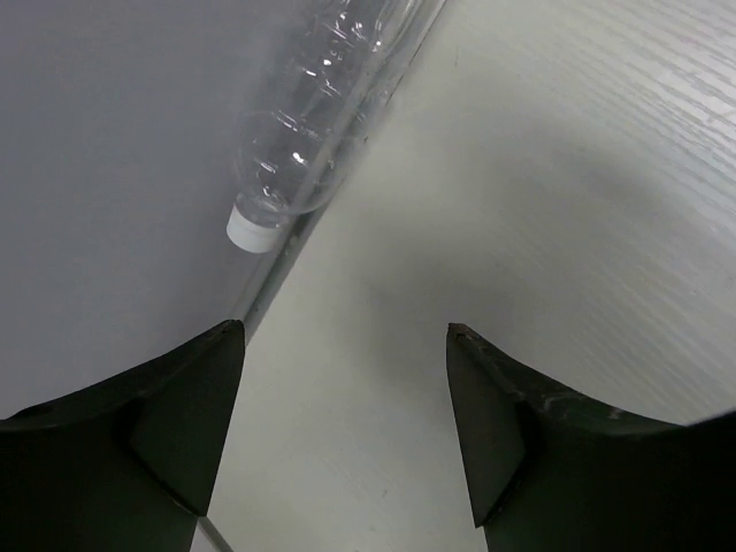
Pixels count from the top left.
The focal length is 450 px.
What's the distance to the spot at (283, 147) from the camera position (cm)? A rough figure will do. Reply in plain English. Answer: The camera is separated from the spot at (283, 147) by 24 centimeters.
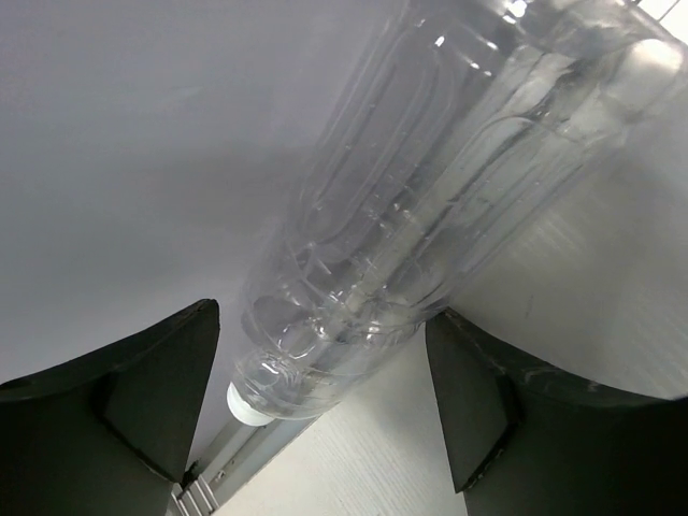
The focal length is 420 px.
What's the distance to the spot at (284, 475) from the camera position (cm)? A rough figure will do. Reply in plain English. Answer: The camera is separated from the spot at (284, 475) by 24 centimeters.
